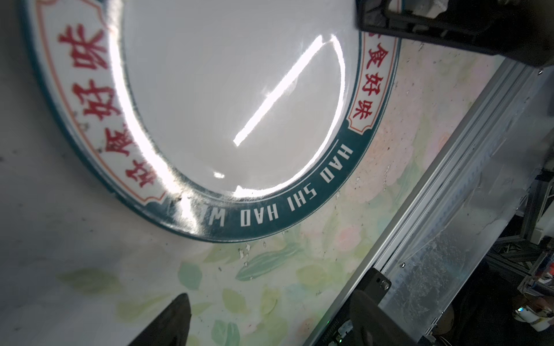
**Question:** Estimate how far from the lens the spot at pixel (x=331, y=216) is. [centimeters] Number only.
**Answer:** 19.3

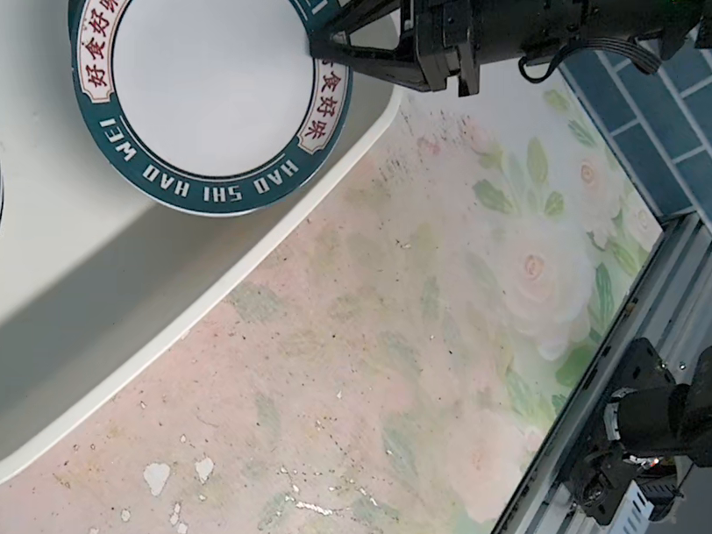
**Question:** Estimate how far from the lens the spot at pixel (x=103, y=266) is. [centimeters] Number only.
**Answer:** 38.5

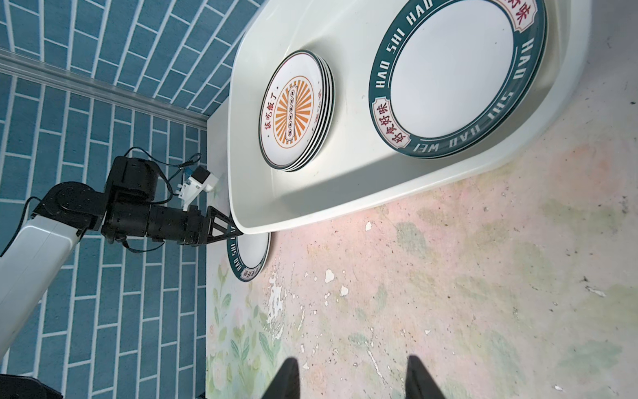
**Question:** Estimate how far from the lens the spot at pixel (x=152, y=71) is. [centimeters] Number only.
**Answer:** 71.1

